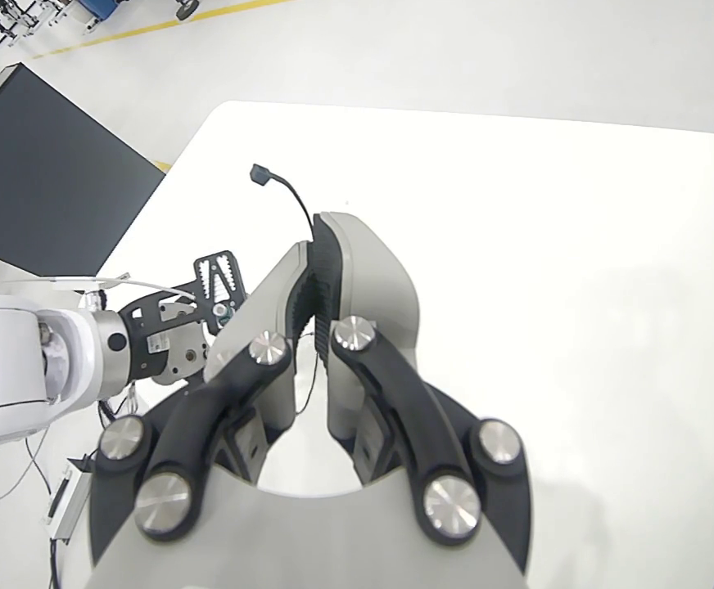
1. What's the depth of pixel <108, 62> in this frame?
~13.2 feet.
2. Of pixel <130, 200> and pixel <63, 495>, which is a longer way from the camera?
Pixel <130, 200>.
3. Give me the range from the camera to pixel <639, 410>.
~1.2 feet.
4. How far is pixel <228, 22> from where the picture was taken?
~9.6 feet.
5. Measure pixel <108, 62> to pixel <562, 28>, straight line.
~16.4 feet.
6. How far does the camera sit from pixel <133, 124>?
~9.7 feet.
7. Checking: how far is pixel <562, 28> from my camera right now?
~4.7 feet.
